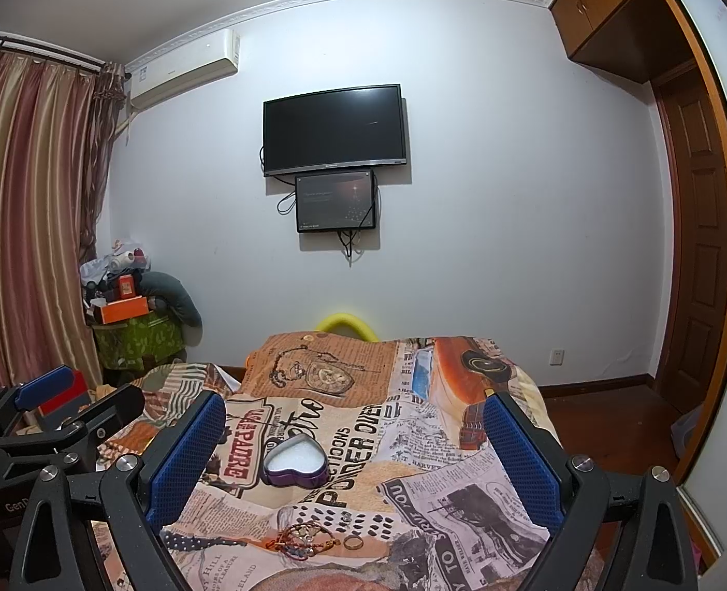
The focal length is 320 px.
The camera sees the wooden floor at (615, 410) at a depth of 136cm.
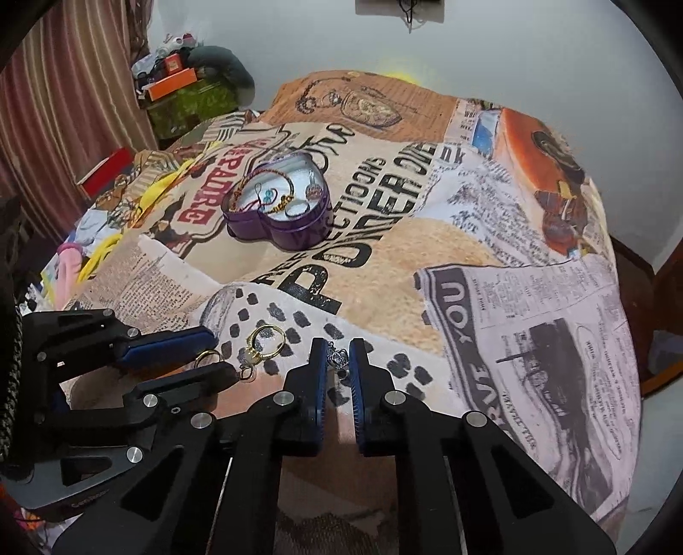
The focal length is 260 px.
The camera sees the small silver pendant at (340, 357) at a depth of 13cm.
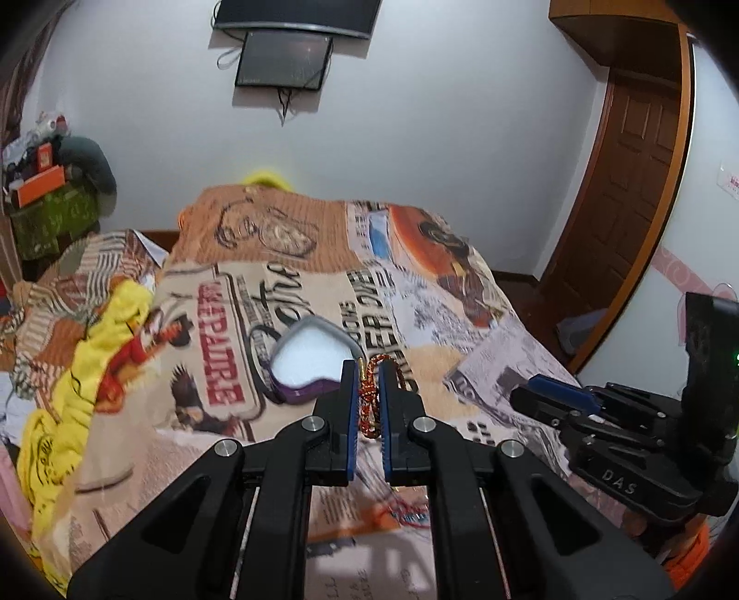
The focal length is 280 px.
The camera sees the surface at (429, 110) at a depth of 121cm.
